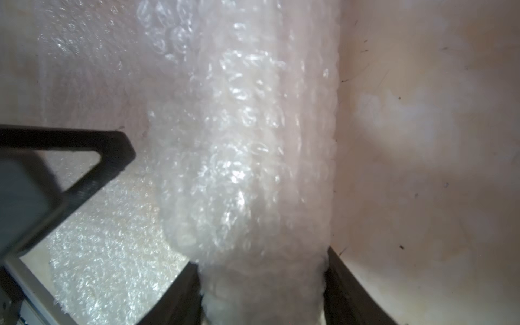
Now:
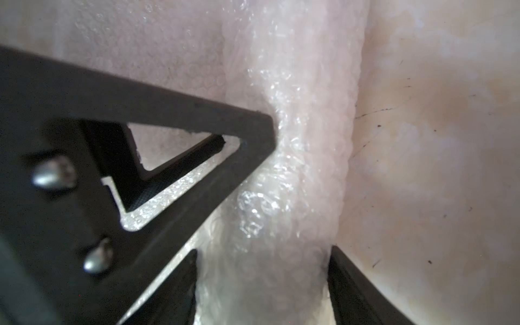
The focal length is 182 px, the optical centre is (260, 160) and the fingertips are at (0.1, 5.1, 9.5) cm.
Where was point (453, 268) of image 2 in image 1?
[428, 252]
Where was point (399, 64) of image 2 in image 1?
[354, 24]
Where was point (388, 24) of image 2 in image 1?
out of view
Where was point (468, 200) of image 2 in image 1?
[443, 175]
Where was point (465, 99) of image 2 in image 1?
[435, 55]
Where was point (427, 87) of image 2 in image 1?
[387, 48]
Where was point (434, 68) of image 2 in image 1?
[395, 24]
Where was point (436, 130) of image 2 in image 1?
[401, 97]
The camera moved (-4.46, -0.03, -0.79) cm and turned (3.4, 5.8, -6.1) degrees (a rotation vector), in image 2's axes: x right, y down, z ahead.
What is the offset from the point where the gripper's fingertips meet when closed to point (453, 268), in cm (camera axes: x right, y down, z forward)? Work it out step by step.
Same point in image 1: (428, 252)
Lens distortion: small
With the camera's turn undone = (428, 252) rotated by (-3.4, -5.8, 6.1) degrees = (391, 274)
Parallax in x = 391 - 453 = -62 px
Pixels from centre = 391 - 260 = 131 px
Depth = (focal length * move right - pixels from centre * move ahead) / parallax = (182 * (-4.46) - 131 * (-0.79)) / (-62) = (-811.72 - (-103.49)) / (-62) = -708.23 / (-62) = 11.4 cm
Right of the camera ~ 12.1 cm
Down from the camera ~ 6.3 cm
Offset = (right, down, depth) - fingertips = (12.1, 6.3, 11.4) - (0.1, 5.1, 9.5) = (12.0, 1.2, 1.9) cm
If I closed now, would that point be between the fingertips? no
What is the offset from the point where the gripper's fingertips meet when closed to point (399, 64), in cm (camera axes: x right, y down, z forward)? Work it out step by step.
Same point in image 1: (354, 24)
Lens distortion: small
With the camera's turn undone = (354, 24) rotated by (-3.4, -5.8, 6.1) degrees = (341, 55)
Parallax in x = 341 - 399 = -58 px
Pixels from centre = 341 - 260 = 81 px
Depth = (focal length * move right - pixels from centre * move ahead) / parallax = (182 * (-4.46) - 81 * (-0.79)) / (-58) = (-811.72 - (-63.99)) / (-58) = -747.73 / (-58) = 12.9 cm
Right of the camera ~ 9.8 cm
Down from the camera ~ -6.4 cm
Offset = (right, down, depth) - fingertips = (9.8, -6.4, 12.9) - (0.1, 5.1, 9.5) = (9.7, -11.5, 3.4) cm
If I closed now, would that point be between the fingertips? no
